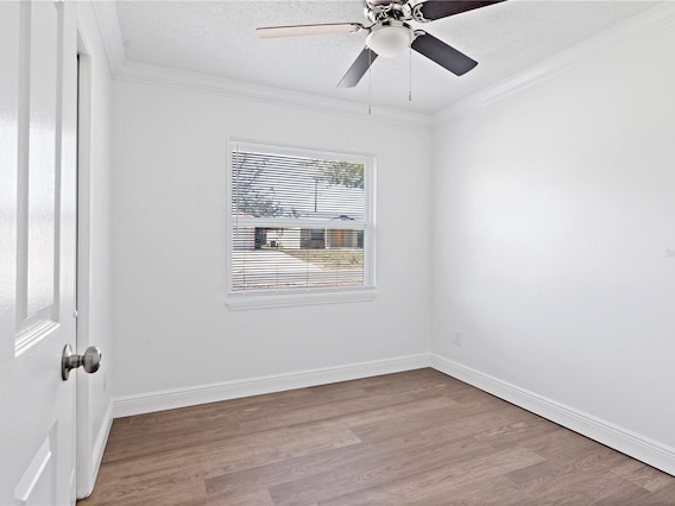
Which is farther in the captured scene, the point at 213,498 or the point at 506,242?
the point at 506,242

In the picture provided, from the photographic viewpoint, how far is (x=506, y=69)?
2.93 meters

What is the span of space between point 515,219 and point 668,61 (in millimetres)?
1284

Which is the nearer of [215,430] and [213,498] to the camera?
[213,498]

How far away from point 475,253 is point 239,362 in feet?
7.23

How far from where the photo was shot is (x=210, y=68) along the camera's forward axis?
286 cm

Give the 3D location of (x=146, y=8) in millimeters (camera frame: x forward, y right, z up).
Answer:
(2180, -1057, 1352)

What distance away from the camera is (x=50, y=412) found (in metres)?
0.69

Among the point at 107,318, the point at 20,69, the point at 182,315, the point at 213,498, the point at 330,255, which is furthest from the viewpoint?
the point at 330,255

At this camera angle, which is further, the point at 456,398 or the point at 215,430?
the point at 456,398

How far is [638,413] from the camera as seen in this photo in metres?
2.36

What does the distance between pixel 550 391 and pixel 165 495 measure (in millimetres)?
2535

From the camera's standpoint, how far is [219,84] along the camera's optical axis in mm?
3016

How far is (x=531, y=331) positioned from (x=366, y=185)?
6.07ft

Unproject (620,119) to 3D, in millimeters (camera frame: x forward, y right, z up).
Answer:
(2443, 1705, 806)

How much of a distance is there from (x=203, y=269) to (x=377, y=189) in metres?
1.72

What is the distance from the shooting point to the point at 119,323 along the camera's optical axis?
9.15 ft

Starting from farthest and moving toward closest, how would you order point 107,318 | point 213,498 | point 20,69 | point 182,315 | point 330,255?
1. point 330,255
2. point 182,315
3. point 107,318
4. point 213,498
5. point 20,69

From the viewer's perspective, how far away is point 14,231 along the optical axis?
51cm

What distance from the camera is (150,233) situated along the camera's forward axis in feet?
9.40

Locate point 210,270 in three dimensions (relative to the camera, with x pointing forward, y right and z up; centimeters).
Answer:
(308, -99, -13)

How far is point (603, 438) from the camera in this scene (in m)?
2.52

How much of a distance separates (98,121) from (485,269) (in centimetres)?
299
